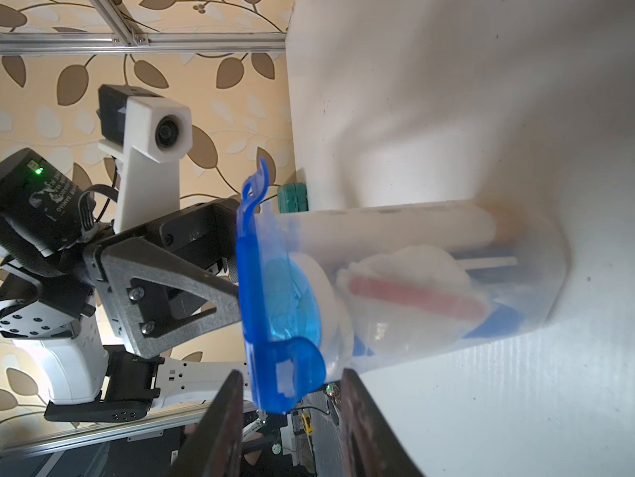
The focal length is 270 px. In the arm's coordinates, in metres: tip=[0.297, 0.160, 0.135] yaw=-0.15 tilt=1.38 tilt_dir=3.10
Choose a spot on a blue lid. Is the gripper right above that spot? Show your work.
Blue lid: pixel (278, 302)
Spot straight below the gripper: (586, 328)
Offset right in the picture ~ -0.020 m
Offset up in the picture ~ 0.019 m
Picture right, in the arm's axes = (cos(yaw), sin(yaw)) = (cos(-0.15), sin(-0.15)) = (0.989, -0.149)
Picture up, in the arm's axes = (-sin(yaw), cos(yaw)) = (0.149, 0.989)
Move = offset right * picture right + offset up * picture up = -0.020 * (0.989, -0.149) + 0.019 * (0.149, 0.989) = (-0.017, 0.022) m
Goal = tip + move = (0.297, 0.160) + (-0.017, 0.022) = (0.280, 0.182) m
Length of the move = sqrt((-0.017)**2 + 0.022**2) = 0.028 m
Lined up (within 0.02 m)? 0.028 >= 0.02, so no
